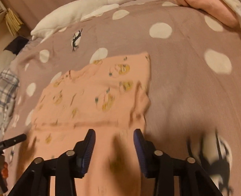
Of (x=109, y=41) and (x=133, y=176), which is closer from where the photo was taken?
(x=133, y=176)

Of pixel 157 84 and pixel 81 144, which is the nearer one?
pixel 81 144

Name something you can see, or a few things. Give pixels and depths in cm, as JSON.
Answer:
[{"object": "garment", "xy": [97, 94], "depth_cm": 23.4}, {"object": "bed", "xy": [180, 80], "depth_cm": 17.1}, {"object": "plush goose", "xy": [86, 12], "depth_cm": 46.8}]

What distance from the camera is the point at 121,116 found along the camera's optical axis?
0.177 m

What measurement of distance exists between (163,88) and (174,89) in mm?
20

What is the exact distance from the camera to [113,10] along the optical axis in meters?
0.368

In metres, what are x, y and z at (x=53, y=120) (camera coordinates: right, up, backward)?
(-0.167, -0.054, -0.244)

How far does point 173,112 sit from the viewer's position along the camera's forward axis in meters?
0.148

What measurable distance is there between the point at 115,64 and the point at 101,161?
0.693 ft

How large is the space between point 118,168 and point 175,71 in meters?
0.185

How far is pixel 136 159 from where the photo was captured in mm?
128

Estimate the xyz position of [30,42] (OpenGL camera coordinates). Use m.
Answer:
(-0.994, 0.650, -0.859)

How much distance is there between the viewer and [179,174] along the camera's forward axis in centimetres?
6.4

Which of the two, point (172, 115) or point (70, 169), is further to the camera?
point (172, 115)

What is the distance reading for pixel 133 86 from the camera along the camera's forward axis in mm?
202

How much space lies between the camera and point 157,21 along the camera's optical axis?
0.274 metres

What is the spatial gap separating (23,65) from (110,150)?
71.4cm

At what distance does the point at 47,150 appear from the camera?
0.638ft
